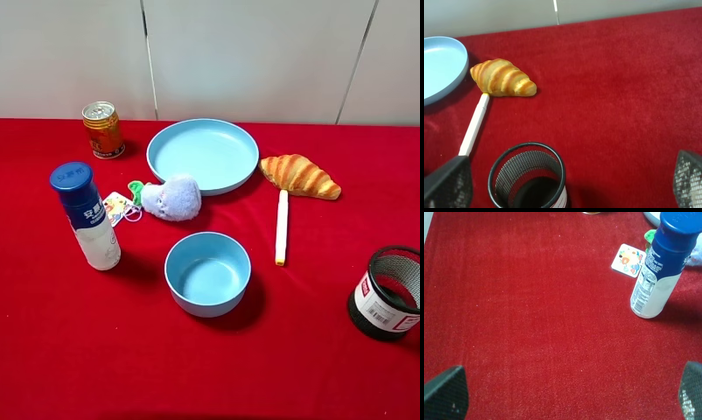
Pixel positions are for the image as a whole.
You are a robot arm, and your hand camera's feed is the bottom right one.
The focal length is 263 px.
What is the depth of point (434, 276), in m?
0.46
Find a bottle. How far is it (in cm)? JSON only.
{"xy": [658, 269], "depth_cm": 32.4}
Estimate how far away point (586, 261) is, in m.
0.48
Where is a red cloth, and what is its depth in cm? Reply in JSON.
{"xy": [533, 320], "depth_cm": 41.8}
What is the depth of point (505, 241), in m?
0.51
